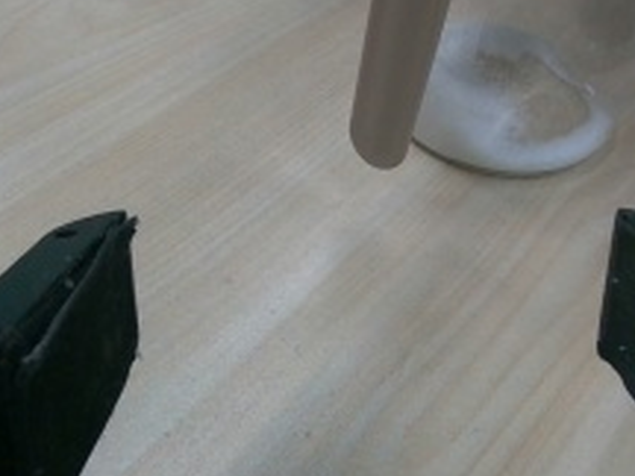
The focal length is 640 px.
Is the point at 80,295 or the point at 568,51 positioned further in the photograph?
the point at 568,51

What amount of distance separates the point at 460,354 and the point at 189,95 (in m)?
0.121

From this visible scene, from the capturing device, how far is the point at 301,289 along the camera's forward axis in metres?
0.168

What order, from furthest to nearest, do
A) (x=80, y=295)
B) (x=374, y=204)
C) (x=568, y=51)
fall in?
(x=374, y=204) > (x=568, y=51) > (x=80, y=295)

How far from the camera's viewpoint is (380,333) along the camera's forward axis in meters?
0.161

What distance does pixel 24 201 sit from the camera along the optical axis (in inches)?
7.13

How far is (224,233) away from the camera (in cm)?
17.8

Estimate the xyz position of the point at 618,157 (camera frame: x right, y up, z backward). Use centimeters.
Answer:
(9.8, 2.6, -20.5)

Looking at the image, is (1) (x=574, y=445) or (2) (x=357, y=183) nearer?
(1) (x=574, y=445)

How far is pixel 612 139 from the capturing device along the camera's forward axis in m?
0.210

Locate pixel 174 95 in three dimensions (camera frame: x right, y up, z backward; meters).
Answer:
(-0.048, 0.048, -0.212)

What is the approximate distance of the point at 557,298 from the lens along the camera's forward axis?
171mm

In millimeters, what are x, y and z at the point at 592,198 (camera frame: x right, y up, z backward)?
(84, 12, -193)

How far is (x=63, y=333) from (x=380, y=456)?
0.294 feet

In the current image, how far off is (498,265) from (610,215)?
0.043m

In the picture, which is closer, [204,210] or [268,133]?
[204,210]

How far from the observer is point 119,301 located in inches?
3.61

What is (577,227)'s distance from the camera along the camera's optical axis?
7.31 inches

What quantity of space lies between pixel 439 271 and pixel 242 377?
0.060 metres

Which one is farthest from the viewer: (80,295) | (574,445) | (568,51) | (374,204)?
(374,204)

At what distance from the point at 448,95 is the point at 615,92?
0.050 m

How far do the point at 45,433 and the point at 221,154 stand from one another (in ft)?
0.442

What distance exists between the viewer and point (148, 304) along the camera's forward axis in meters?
0.163
